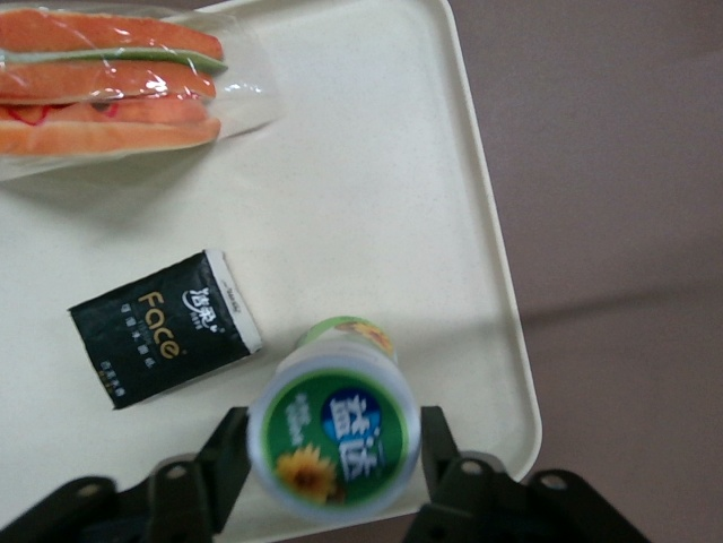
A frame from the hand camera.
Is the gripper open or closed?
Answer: The gripper is partly open, with its jaws on either side of a round-lidded container.
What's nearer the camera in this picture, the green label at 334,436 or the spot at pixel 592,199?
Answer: green label at 334,436
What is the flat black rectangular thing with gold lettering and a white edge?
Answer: It looks like a small pack of tissues with the word "Face" on it.
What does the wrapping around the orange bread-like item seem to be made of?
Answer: It seems to be made of clear plastic.
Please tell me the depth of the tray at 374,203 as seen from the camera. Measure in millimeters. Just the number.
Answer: 223
